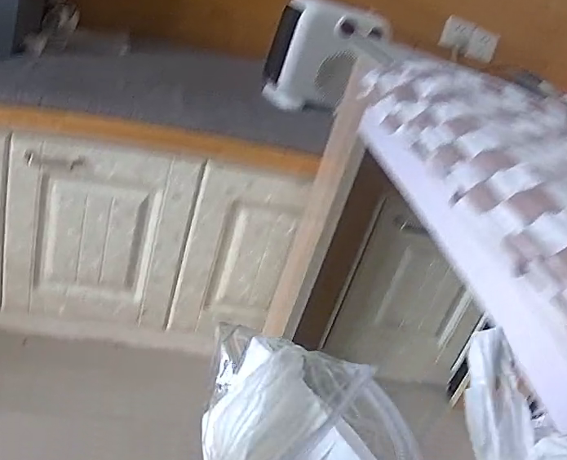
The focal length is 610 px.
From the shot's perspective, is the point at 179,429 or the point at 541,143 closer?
the point at 541,143

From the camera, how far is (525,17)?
1.59 meters

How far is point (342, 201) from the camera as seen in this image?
3.196ft

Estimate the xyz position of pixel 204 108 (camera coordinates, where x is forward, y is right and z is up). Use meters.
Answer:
(1.081, -0.137, 0.221)

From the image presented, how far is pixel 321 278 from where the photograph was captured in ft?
3.65

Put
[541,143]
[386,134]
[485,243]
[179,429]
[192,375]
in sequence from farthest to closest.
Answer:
1. [192,375]
2. [179,429]
3. [386,134]
4. [541,143]
5. [485,243]

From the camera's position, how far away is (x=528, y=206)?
17.50 inches

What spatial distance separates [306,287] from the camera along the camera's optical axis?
40.98 inches

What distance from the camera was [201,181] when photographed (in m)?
1.07

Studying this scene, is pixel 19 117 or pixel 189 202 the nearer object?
pixel 19 117

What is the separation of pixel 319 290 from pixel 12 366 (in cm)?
61.2

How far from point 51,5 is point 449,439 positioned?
4.460 ft

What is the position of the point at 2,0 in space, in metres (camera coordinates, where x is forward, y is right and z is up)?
(1.028, -0.514, 0.469)

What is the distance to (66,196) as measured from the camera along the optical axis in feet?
3.42

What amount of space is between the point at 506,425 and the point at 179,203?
94.4 cm

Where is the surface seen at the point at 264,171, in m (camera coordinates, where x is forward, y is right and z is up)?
(1.066, -0.032, 0.103)

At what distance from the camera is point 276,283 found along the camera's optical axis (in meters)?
1.21

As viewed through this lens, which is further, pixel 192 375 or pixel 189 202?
pixel 192 375

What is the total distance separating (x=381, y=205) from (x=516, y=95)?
1.292 feet

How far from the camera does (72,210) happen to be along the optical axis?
105.9cm

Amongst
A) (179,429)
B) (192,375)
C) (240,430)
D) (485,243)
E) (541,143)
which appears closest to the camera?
(240,430)

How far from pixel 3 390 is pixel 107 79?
61.5 centimetres

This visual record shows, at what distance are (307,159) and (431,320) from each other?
0.50 meters
